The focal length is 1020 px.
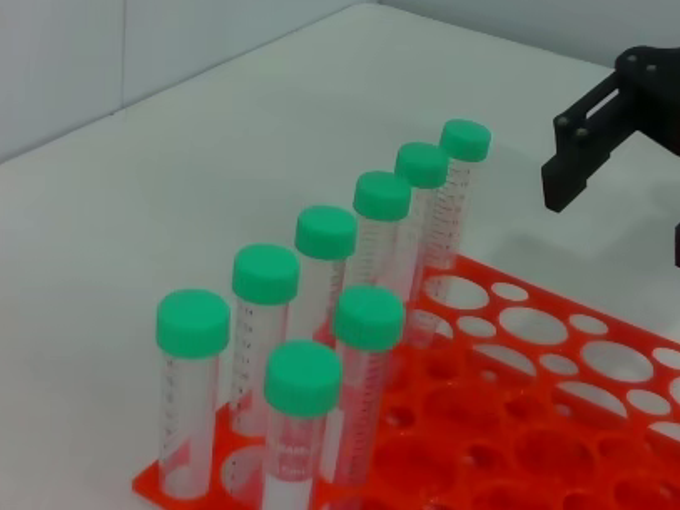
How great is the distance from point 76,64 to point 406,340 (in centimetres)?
30.8

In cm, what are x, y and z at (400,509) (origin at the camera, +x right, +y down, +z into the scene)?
(2.0, 8.4, 34.1)

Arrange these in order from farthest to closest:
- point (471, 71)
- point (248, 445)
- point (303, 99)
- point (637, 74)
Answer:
1. point (471, 71)
2. point (303, 99)
3. point (637, 74)
4. point (248, 445)

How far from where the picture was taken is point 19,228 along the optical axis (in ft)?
1.746

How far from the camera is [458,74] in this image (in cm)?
84.3

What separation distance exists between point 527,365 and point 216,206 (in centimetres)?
22.2

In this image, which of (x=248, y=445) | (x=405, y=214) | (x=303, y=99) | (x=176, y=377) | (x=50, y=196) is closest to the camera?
(x=176, y=377)

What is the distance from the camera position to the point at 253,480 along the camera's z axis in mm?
340

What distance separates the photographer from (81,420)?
16.31 inches

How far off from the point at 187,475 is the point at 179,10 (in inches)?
18.15

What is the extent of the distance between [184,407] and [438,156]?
0.524 feet

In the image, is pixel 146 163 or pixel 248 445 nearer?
pixel 248 445

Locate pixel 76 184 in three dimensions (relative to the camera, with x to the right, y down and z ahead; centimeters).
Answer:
(-15.1, -4.0, 58.3)

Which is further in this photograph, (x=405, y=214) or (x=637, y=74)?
(x=637, y=74)

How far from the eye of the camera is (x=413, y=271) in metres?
0.419

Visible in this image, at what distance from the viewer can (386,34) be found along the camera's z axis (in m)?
0.906

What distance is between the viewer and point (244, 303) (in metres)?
0.314

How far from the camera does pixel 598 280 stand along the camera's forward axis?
582 millimetres

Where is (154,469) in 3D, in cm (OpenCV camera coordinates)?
(-5.8, 6.7, 32.0)

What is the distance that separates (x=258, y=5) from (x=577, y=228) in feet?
1.057

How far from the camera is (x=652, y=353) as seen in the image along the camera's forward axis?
0.443 meters

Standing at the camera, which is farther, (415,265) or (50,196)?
(50,196)

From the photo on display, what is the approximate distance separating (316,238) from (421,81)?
503 millimetres
